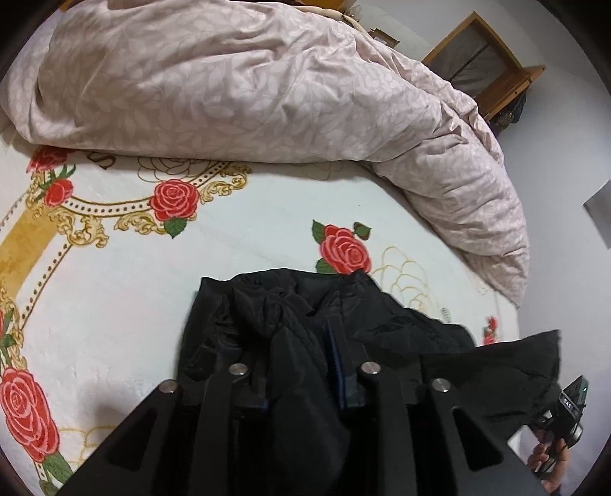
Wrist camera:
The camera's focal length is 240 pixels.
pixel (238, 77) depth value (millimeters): 191
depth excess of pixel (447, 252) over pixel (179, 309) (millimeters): 319
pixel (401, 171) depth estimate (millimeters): 447
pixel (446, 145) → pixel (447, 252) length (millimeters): 269
